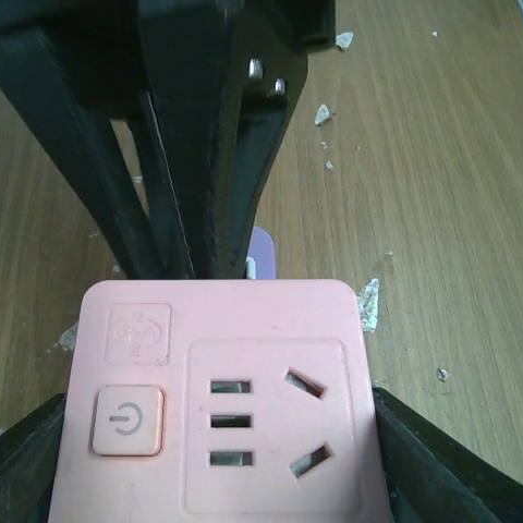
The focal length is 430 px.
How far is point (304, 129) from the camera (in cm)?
22.8
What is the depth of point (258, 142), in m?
0.12
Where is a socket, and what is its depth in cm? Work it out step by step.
Position in the image: (220, 408)
Edges: (68, 401), (372, 401)
Span in pixels = 372 - 68 = 304 px
True span ≈ 5.7 cm
Depth = focal length · true span / span in pixels = 430 · 5.7 / 304 = 8.1 cm
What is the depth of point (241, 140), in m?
0.13
